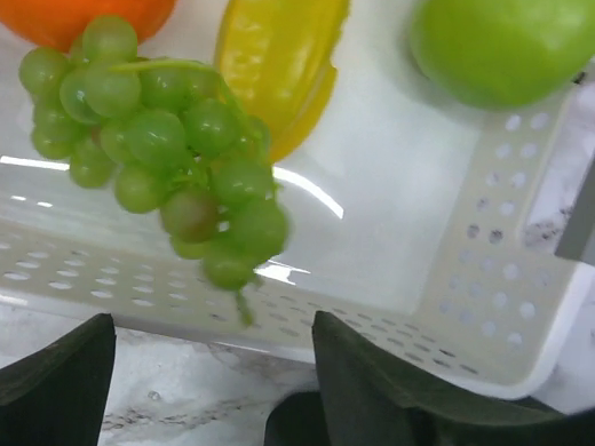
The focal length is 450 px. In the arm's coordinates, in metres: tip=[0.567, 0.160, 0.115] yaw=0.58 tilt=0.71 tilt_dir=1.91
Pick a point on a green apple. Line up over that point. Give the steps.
Green apple: pixel (499, 45)
Going straight down, the gripper lands at: (193, 281)
Gap right in the image ≈ 0.120 m
Gap up in the image ≈ 0.097 m
Image right, in the arm's axes = (cos(yaw), sin(yaw)) = (cos(0.58), sin(0.58)) = (0.836, 0.548)
Image up, in the arm's axes = (-sin(yaw), cos(yaw)) = (-0.548, 0.836)
Move = gap right × image right + gap up × image up = 0.120 × (0.836, 0.548) + 0.097 × (-0.548, 0.836) = (0.047, 0.147) m
Goal = tip + move = (0.567, 0.160) + (0.047, 0.147) = (0.614, 0.307) m
Distance to move = √(0.047² + 0.147²) = 0.154 m
Lined up already (within 0.02 m)? 0.154 ≥ 0.02, so no
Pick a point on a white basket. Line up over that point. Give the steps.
White basket: pixel (407, 248)
Going straight down, the gripper lands at: (193, 281)
Gap right in the image ≈ 0.128 m
Gap up in the image ≈ 0.005 m
Image right, in the arm's axes = (cos(yaw), sin(yaw)) = (cos(0.58), sin(0.58)) = (0.836, 0.548)
Image up, in the arm's axes = (-sin(yaw), cos(yaw)) = (-0.548, 0.836)
Move = gap right × image right + gap up × image up = 0.128 × (0.836, 0.548) + 0.005 × (-0.548, 0.836) = (0.104, 0.074) m
Goal = tip + move = (0.567, 0.160) + (0.104, 0.074) = (0.671, 0.234) m
Distance to move = √(0.104² + 0.074²) = 0.128 m
Lined up already (within 0.02 m)? 0.128 ≥ 0.02, so no
